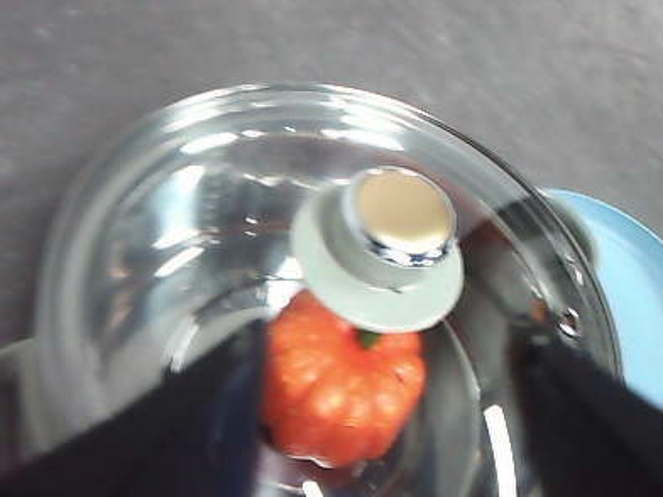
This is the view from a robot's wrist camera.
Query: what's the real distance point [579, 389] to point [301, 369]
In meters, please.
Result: Best guess: 0.245 m.
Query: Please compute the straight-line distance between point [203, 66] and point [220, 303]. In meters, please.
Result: Just about 0.255 m.
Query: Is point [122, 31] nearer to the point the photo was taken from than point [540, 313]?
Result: no
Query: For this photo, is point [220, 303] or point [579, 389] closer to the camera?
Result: Point [579, 389] is closer to the camera.
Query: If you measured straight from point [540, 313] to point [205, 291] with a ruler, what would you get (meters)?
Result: It comes to 0.161 m.
